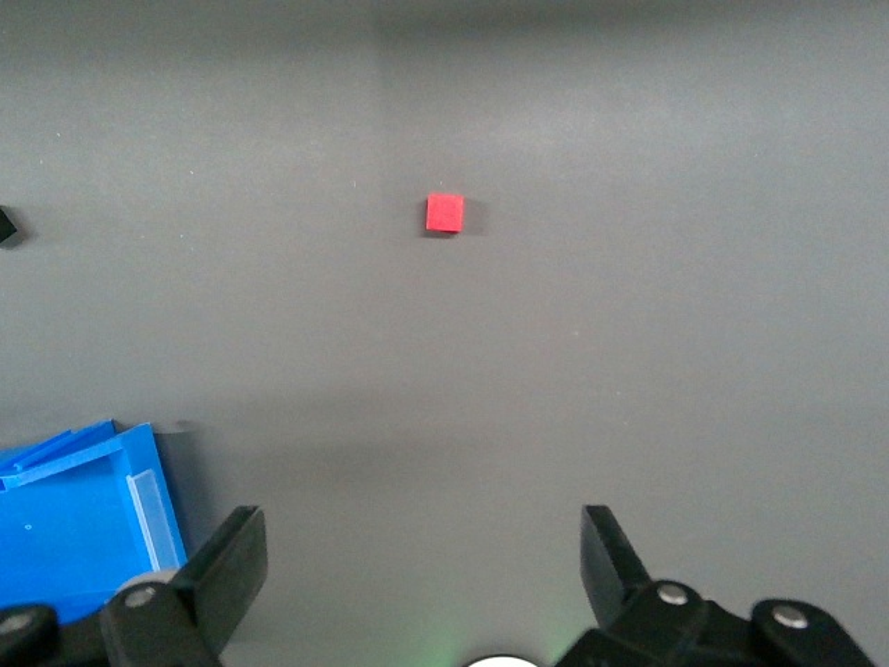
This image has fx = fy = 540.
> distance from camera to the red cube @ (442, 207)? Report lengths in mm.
546 millimetres
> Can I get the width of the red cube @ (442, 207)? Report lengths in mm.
37 millimetres
